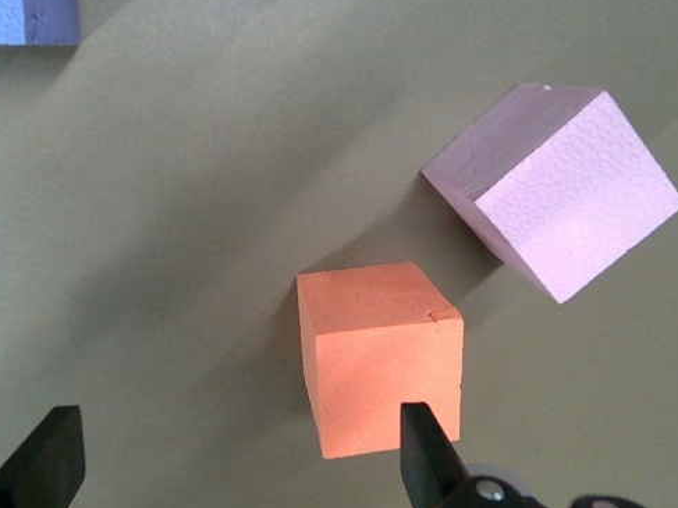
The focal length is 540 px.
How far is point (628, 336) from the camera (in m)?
0.292
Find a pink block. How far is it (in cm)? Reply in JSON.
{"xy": [552, 178], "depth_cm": 19.4}
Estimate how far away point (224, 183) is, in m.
0.246
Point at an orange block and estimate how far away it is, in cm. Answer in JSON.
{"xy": [382, 336], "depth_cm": 20.8}
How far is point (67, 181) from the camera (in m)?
0.240
